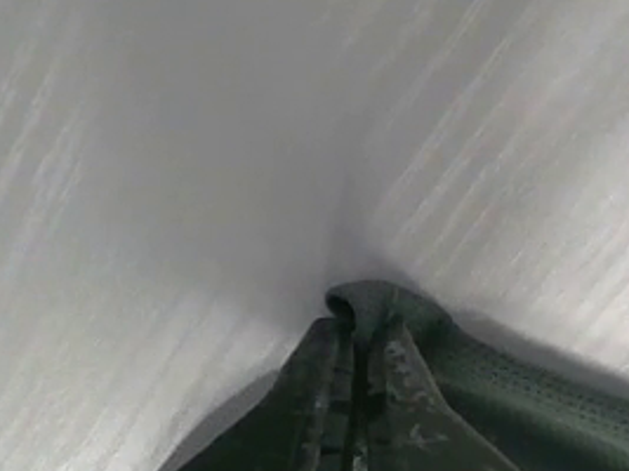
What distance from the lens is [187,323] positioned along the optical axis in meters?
0.15

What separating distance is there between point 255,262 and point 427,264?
0.03m

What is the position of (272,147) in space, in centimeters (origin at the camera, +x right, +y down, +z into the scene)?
(-0.6, -1.2, 13.7)

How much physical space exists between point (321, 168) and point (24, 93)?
40 mm

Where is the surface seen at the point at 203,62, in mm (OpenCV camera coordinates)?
(-14, -22, 131)

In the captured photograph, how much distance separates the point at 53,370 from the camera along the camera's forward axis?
0.16 m

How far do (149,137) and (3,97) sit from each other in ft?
0.06

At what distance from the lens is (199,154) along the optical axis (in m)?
0.14

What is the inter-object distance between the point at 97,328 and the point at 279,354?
0.03 meters

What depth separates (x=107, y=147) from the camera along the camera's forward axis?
0.452ft

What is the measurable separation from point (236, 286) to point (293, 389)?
36 mm

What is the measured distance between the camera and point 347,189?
0.459 ft

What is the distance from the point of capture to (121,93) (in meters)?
0.13

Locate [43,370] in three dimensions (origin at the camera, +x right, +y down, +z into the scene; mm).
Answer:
(-41, 20, 156)

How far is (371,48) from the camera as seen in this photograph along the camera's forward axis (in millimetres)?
130

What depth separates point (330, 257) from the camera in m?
0.14

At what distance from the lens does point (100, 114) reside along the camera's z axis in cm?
13.5

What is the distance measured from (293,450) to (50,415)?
7.6cm

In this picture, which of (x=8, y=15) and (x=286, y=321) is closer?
(x=8, y=15)
